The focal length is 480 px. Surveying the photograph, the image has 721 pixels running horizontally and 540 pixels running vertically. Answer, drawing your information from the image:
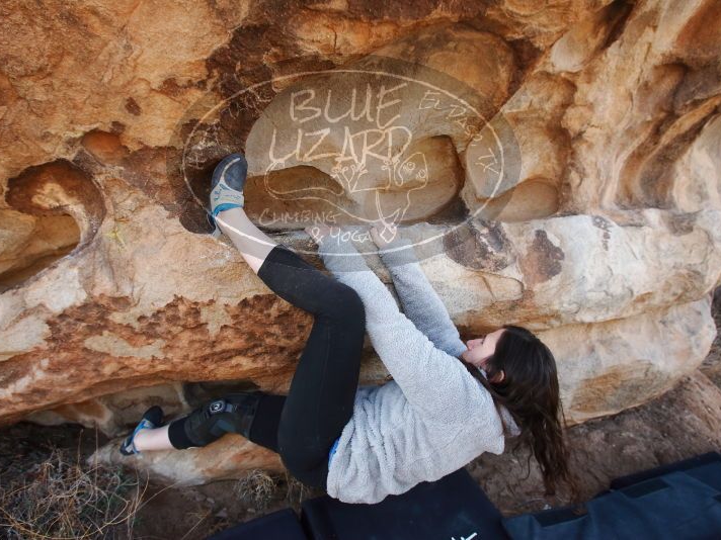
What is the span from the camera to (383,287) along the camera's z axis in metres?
1.25

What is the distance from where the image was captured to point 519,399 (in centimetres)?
132

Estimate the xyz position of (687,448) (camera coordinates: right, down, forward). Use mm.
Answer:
(1423, 780, 2165)

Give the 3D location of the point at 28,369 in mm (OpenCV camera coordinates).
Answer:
(-933, 280, 1332)

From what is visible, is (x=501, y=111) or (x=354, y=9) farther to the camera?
(x=501, y=111)

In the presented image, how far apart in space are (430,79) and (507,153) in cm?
39

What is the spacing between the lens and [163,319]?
51.5 inches

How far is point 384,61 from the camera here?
1.33 m

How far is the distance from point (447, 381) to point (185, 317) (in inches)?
28.3

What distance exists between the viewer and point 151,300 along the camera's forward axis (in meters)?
1.28

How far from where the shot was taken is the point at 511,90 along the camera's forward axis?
1391 millimetres

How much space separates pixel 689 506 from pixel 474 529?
763 mm

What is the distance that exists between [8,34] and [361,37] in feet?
2.46

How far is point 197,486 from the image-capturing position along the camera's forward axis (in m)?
1.75

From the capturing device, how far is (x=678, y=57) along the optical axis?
166 centimetres

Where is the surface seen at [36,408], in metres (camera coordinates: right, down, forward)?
(-0.99, 0.42, 1.44)

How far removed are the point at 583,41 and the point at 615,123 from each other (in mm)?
365

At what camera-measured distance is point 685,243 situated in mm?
1843

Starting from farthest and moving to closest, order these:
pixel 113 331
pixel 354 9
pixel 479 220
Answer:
pixel 479 220, pixel 113 331, pixel 354 9

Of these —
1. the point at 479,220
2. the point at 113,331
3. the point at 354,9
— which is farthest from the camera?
the point at 479,220

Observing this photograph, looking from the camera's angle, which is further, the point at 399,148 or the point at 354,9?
the point at 399,148

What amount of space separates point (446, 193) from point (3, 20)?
1.28 m

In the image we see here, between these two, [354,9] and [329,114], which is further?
[329,114]
